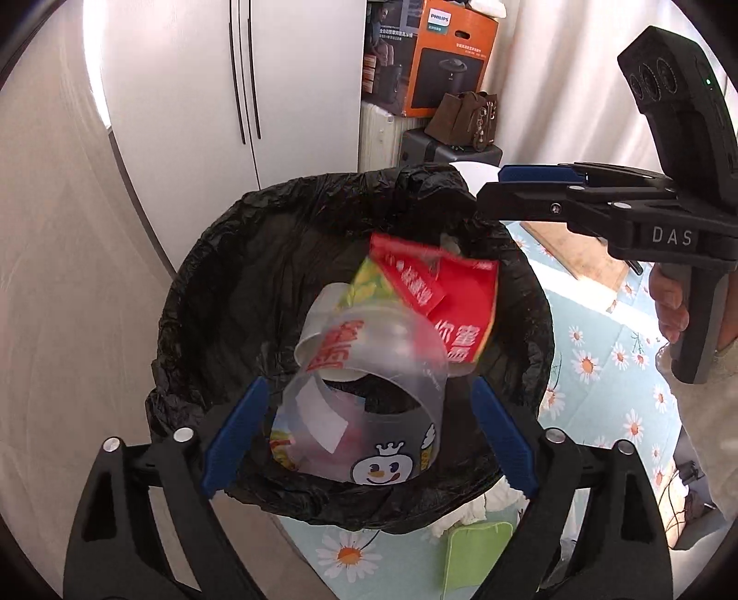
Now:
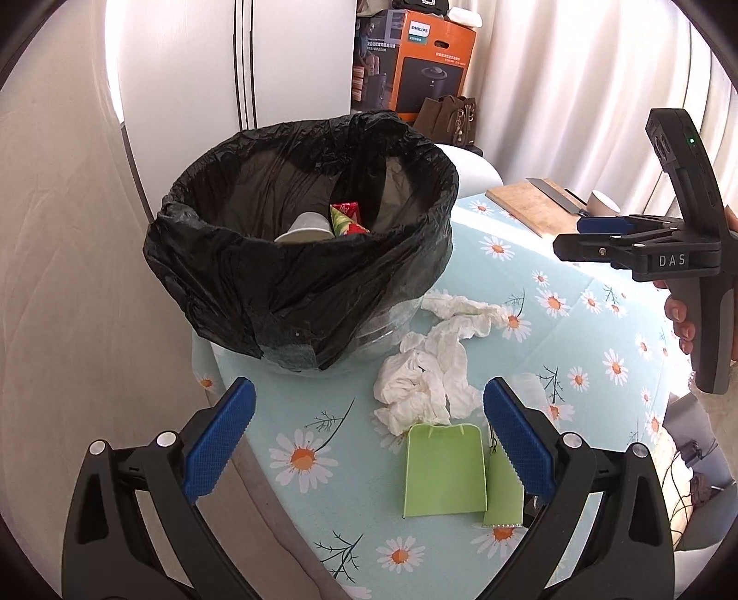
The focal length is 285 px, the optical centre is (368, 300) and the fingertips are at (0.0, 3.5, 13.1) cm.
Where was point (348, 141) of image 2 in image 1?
[391, 207]
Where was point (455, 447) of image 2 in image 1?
[490, 543]
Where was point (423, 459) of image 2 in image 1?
[462, 555]
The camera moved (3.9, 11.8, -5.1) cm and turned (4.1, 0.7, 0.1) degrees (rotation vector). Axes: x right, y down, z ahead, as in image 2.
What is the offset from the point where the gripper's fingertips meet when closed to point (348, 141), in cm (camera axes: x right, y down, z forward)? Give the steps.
Match in image 1: (391, 207)
Lens distortion: too large to triangulate
Depth by eye ≈ 28.6 cm
Right of the camera ≈ -2.3 cm
Down from the camera ≈ -18.0 cm
Offset = (right, down, depth) - fingertips = (-2.3, -18.0, 28.6) - (0.0, 3.5, 13.1) = (-2.3, -21.5, 15.5) cm
Between the fingers? no
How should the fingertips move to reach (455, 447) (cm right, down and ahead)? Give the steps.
Match in image 1: (490, 543)
Lens distortion: too large to triangulate
Depth by eye ≈ 21.6 cm
Right of the camera ≈ 7.6 cm
Down from the camera ≈ 12.7 cm
Offset = (right, down, depth) - fingertips = (7.6, 12.7, 21.6) - (0.0, 3.5, 13.1) = (7.6, 9.2, 8.5) cm
Between the fingers? no
